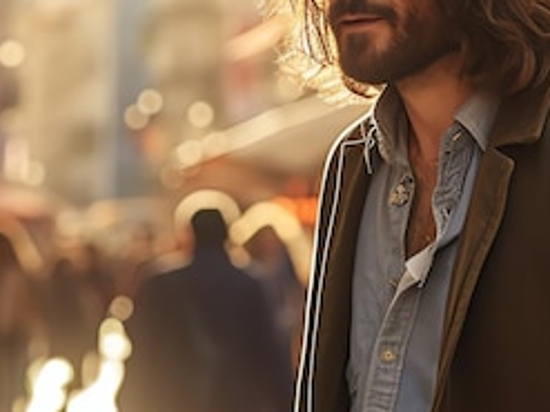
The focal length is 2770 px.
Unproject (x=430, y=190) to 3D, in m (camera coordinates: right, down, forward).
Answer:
(0.20, -0.02, 3.54)

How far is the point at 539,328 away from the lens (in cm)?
322

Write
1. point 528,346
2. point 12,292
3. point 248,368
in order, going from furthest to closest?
point 12,292, point 248,368, point 528,346

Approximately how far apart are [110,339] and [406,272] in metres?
58.9

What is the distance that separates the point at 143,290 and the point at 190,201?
0.79 metres

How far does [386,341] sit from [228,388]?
8.07 metres

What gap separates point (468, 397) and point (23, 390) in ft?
79.5

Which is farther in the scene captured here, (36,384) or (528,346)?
(36,384)

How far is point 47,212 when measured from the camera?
62.0 meters

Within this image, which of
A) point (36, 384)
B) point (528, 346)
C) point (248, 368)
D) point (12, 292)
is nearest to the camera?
point (528, 346)

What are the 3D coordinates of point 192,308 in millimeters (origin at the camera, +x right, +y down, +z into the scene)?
(-342, 425, 11539)

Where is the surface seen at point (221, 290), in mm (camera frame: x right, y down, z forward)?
(-222, 352, 11542)

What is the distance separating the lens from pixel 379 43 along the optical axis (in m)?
3.42

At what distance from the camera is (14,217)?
54.0 m

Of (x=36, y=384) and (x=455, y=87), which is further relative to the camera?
(x=36, y=384)

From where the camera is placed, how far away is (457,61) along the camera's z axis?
137 inches

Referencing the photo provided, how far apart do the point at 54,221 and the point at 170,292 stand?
54499 millimetres

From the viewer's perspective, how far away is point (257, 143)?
1157 inches

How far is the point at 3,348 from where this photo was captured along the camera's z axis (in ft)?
79.5

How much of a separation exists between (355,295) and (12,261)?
19369 millimetres

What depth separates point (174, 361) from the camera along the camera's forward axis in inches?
450

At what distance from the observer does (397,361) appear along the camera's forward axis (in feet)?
11.1

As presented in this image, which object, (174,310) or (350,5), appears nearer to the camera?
(350,5)
